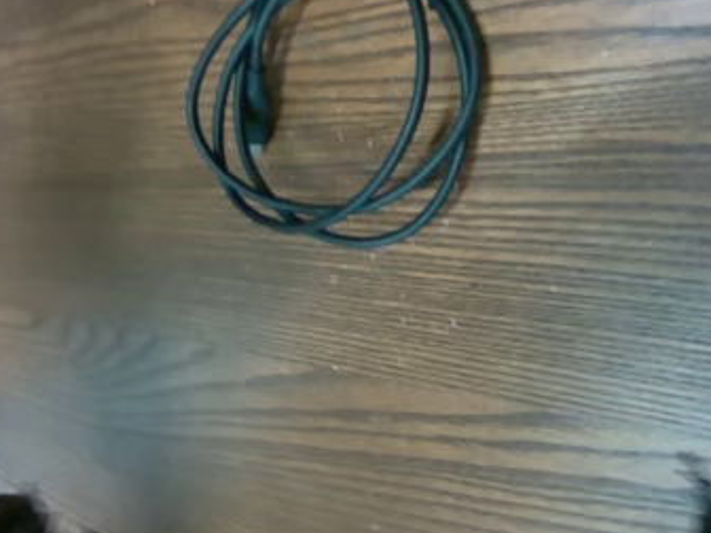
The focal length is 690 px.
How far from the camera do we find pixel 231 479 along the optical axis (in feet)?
1.253

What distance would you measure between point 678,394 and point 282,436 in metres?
0.195

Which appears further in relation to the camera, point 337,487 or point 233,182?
point 337,487

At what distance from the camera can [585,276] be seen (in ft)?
0.680

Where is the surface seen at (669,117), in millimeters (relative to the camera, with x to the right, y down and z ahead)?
(82, -39, 177)

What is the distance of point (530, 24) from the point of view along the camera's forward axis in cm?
19.1

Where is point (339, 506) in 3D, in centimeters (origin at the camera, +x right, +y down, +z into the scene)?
(-0.7, 11.6, 32.8)

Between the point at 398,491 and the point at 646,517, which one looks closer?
the point at 646,517

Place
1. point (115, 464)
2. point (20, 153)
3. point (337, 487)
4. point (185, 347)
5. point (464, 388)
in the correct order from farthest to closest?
point (115, 464) > point (20, 153) > point (185, 347) > point (337, 487) > point (464, 388)

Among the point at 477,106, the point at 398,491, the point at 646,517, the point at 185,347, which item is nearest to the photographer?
the point at 477,106

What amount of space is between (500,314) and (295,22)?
12.3 centimetres

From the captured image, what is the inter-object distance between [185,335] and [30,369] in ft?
0.687

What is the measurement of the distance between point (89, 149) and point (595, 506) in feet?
0.932

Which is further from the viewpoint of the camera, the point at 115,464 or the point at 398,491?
the point at 115,464

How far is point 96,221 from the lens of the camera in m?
0.371

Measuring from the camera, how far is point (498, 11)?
0.195 meters

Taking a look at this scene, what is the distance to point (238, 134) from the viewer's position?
25.0cm

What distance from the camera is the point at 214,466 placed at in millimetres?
389

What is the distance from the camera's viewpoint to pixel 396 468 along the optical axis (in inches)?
11.48

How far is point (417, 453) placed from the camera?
11.05 inches

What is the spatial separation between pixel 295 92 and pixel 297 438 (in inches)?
6.51

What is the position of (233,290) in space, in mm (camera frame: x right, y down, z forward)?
(-56, 11, 318)

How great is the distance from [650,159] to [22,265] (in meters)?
0.397
